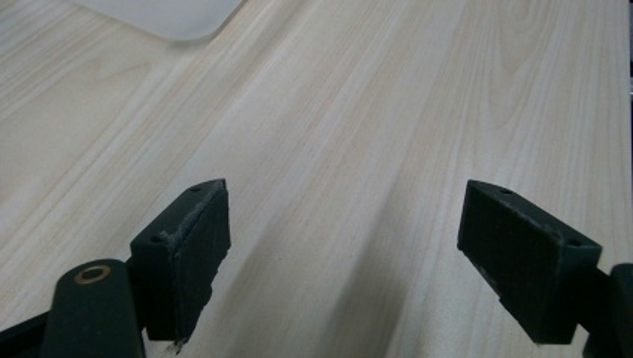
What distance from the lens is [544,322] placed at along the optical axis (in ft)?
0.224

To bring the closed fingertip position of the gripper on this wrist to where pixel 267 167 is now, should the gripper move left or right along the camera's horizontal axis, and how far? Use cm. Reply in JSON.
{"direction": "left", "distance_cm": 3.0}

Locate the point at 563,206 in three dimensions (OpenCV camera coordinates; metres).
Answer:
(0.112, 0.012, 0.146)

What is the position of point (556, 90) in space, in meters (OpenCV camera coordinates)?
(0.135, -0.050, 0.181)

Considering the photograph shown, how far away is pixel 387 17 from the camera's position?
0.631 feet

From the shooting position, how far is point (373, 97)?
6.41 inches

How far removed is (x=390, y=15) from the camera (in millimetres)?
193

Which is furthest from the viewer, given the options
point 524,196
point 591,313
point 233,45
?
point 233,45

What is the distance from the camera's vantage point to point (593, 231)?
0.463ft

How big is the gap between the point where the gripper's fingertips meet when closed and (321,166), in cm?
3.2

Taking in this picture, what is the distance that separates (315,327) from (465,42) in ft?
0.580

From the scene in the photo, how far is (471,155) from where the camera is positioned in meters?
0.153

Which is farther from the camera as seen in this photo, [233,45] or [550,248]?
[233,45]

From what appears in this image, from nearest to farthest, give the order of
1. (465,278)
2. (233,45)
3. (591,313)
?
(591,313) < (465,278) < (233,45)

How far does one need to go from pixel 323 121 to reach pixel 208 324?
97 mm

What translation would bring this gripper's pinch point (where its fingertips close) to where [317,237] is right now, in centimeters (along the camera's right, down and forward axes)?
(-0.9, 1.6, 1.4)

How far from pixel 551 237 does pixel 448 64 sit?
13.9cm

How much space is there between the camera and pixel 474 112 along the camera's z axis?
166 mm

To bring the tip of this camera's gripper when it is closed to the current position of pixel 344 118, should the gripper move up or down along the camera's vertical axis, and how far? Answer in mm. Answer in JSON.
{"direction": "up", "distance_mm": 36}

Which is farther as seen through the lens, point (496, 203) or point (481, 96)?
point (481, 96)

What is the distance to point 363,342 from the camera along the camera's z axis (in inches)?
4.41

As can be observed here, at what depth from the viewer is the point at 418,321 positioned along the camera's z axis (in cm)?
11.7

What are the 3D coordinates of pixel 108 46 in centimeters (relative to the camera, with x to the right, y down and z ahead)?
(-10.3, -6.5, 15.9)

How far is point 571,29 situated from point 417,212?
18.0 centimetres

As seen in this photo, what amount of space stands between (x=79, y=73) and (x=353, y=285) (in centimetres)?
15.5

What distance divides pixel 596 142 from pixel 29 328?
0.228 m

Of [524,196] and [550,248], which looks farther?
[524,196]
